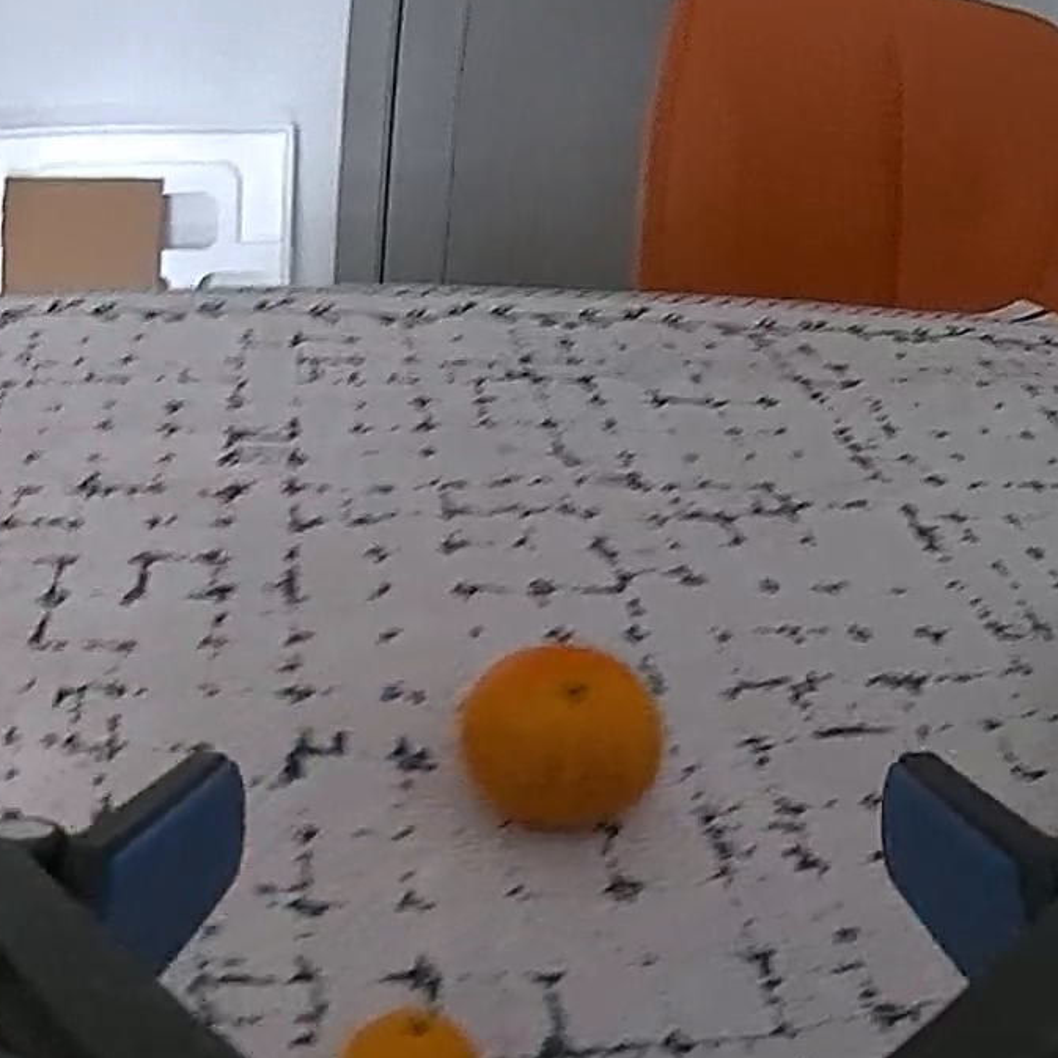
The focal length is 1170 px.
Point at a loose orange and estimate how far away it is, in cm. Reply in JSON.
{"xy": [562, 736], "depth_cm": 23.4}
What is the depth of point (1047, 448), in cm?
44.3
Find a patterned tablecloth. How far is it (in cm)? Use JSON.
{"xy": [32, 576], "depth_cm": 29.4}
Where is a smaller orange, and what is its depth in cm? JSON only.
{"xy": [409, 1050], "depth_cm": 17.2}
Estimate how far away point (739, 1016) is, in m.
0.208
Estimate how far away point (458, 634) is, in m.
0.295
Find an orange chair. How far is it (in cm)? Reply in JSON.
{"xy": [896, 151], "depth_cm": 82.0}
